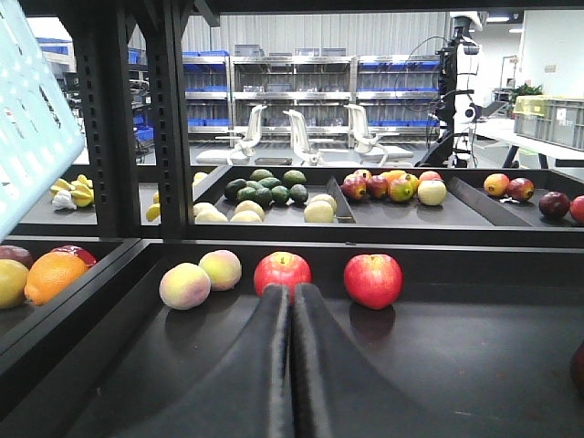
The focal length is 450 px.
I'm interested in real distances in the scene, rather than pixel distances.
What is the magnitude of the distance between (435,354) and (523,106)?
221.6 centimetres

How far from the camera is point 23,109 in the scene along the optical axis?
29.7 cm

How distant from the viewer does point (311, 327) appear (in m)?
0.093

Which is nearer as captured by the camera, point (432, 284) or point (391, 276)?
point (391, 276)

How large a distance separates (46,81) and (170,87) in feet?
1.671

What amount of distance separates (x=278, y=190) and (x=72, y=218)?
1.891 feet

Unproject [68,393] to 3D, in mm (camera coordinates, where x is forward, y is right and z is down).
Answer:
(525, -252, 217)

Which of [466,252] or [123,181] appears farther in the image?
[123,181]

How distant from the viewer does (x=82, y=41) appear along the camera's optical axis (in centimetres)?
82.2

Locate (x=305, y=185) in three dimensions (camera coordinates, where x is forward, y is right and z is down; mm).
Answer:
(1620, 57, -69)

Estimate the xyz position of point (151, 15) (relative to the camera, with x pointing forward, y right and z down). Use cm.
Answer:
(77.1, -23.2, -32.0)

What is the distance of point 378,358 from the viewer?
0.620 m

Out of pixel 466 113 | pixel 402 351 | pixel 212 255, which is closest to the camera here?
pixel 402 351

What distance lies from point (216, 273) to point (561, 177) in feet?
3.899

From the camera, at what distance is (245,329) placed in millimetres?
93

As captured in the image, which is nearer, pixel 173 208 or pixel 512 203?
pixel 173 208

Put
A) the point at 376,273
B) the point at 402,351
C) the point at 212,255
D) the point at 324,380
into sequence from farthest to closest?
the point at 212,255, the point at 376,273, the point at 402,351, the point at 324,380

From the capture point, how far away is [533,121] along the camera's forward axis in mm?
2321

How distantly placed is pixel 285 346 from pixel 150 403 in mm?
513

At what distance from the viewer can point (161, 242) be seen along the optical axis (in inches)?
34.68

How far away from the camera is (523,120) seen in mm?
2430

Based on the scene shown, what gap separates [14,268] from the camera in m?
0.757

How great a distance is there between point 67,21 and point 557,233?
100.4 centimetres
